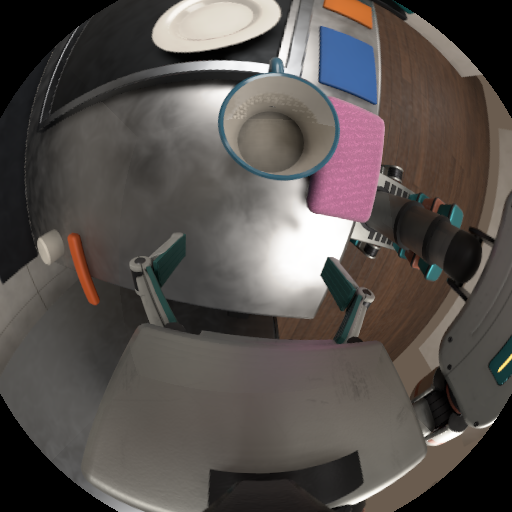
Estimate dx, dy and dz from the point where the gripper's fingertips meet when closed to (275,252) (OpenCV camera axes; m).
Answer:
(0.026, -0.004, 0.071)

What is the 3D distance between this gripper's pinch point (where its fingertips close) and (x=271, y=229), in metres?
0.07

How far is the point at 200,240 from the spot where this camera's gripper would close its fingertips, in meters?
0.10

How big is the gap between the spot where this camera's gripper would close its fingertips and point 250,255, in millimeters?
74

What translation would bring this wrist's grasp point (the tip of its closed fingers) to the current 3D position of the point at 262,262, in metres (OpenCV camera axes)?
(0.008, 0.010, 0.078)

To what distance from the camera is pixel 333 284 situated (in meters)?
0.15

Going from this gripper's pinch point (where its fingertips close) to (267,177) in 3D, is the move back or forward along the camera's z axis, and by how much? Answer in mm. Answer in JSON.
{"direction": "back", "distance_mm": 57}

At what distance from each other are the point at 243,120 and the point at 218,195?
97mm

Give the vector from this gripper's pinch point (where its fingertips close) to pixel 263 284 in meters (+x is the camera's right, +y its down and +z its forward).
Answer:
(0.011, 0.045, 0.096)

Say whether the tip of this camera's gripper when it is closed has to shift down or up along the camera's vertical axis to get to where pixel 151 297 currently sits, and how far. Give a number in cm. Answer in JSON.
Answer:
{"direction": "down", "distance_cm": 2.4}

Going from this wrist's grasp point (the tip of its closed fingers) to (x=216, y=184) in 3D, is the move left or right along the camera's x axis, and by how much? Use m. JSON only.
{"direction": "left", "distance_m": 0.050}

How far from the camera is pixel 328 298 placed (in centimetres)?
150.9

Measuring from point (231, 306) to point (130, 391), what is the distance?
0.27 meters

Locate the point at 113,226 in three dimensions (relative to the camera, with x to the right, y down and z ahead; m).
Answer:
(-0.236, -0.049, 0.220)

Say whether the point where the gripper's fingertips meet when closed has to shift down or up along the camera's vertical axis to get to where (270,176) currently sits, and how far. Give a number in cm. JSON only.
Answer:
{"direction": "up", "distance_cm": 5.6}

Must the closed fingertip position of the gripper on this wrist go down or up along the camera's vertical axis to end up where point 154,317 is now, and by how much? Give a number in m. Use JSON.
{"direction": "down", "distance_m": 0.032}

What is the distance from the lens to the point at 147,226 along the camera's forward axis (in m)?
0.22

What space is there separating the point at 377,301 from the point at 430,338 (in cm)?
300.9

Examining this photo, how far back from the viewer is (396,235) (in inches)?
15.89

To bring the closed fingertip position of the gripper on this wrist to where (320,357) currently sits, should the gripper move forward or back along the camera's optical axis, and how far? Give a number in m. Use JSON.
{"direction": "back", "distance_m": 0.125}
